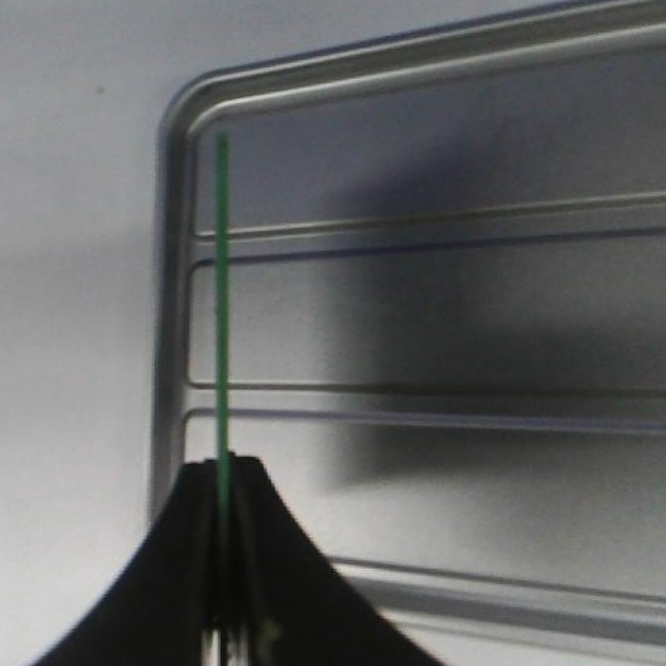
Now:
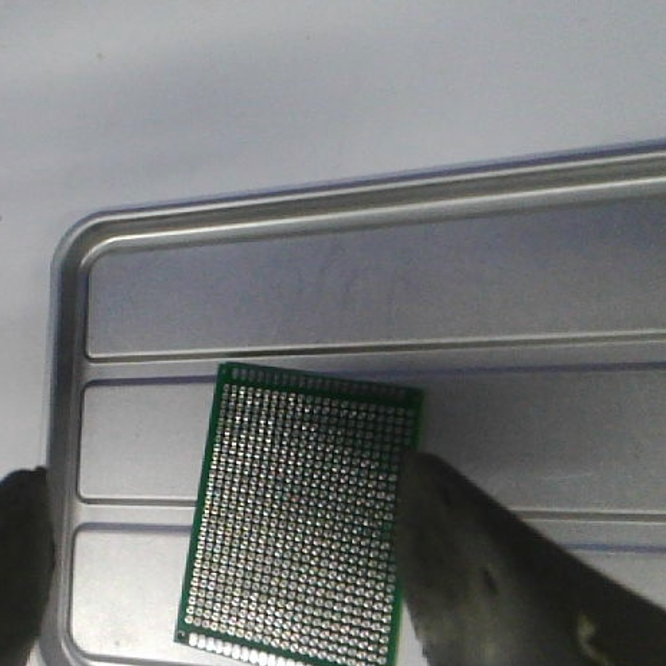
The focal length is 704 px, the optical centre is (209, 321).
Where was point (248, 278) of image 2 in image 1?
[376, 138]
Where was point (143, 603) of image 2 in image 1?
hidden
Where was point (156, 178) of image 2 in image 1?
[270, 31]
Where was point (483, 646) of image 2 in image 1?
on the gripper
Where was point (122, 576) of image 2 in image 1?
hidden
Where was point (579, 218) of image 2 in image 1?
out of view
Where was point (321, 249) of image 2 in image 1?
[465, 99]
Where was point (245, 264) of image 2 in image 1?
[373, 122]
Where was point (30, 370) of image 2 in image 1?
[136, 250]
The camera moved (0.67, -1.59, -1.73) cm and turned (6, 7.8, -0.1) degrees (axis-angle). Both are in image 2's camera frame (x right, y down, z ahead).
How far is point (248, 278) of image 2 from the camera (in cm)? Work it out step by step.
Same point in image 1: (376, 138)
Lens distortion: small
With the camera's turn undone = (376, 138) rotated by (-6, -7.8, 0.1) degrees = (275, 218)
Disparity in y = 218 − 278 = -60 px
Pixels from centre = 218 − 321 = -103 px
Depth = (focal length × move down − pixels from centre × move ahead) ÷ disparity = (704 × (-1.59) − (-103) × (-1.73)) ÷ (-60) = (-1119.36 − 178.19) ÷ (-60) = -1297.55 ÷ (-60) = 21.6 cm
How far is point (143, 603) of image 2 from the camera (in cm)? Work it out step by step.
Same point in image 1: hidden, so can't triangulate
Depth ≈ 21.1 cm
